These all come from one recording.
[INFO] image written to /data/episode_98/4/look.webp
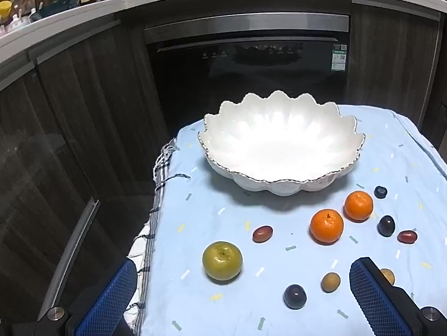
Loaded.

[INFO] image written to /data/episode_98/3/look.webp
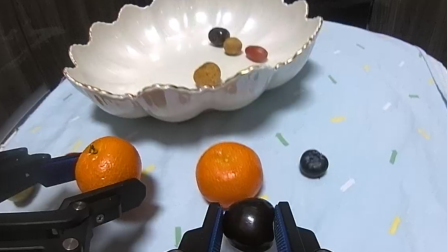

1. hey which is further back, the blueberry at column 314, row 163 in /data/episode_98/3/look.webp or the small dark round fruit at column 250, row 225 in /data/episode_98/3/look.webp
The blueberry.
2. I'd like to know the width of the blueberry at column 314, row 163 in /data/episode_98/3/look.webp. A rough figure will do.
2 centimeters.
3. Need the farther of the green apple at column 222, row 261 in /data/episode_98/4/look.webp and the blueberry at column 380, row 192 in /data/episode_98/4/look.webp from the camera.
The blueberry.
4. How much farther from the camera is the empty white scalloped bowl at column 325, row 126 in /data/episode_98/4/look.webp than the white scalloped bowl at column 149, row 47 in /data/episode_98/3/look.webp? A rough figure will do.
18 centimeters.
